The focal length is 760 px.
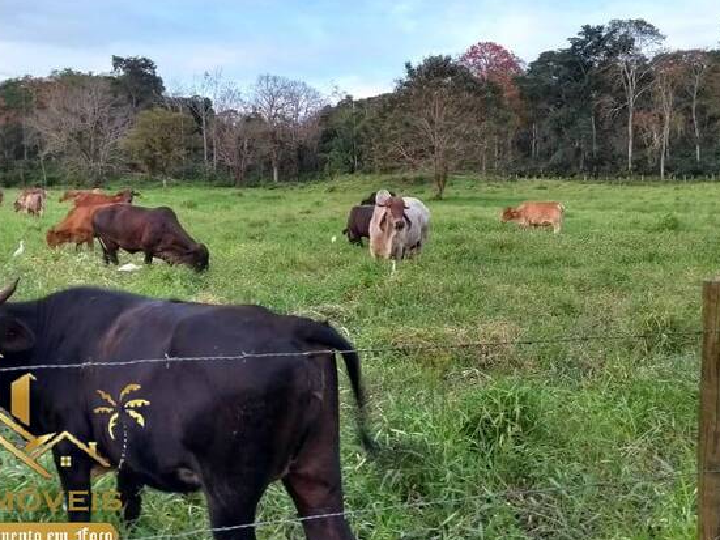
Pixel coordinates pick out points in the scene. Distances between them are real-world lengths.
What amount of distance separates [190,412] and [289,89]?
168 feet

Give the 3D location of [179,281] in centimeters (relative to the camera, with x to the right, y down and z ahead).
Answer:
(-228, 15, 962)

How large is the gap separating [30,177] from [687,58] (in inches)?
1636

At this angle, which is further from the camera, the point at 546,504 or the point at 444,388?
the point at 444,388

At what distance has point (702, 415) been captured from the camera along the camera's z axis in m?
2.92

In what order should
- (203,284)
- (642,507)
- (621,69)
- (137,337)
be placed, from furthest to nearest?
(621,69)
(203,284)
(642,507)
(137,337)

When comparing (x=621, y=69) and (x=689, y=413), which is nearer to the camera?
(x=689, y=413)

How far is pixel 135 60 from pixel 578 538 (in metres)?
60.9

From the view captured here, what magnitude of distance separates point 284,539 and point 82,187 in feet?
145

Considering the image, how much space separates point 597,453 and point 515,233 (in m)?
11.5

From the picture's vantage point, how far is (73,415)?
311cm

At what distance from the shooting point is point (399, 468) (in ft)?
12.9

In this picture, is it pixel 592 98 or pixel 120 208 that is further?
pixel 592 98

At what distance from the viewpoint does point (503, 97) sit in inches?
1835

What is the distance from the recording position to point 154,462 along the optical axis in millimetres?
2846

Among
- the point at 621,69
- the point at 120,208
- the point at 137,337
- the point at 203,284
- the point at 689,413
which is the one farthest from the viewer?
the point at 621,69

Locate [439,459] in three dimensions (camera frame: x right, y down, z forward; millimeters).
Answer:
(411, 979, 3967)

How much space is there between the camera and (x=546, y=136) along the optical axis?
49.1 m

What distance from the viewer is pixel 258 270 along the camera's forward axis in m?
10.7

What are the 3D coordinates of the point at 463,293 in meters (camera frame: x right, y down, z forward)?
(1.15, 0.26, 8.58)

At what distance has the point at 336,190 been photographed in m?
36.1

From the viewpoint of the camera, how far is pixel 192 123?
51.9 meters

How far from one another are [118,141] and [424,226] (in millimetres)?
37622
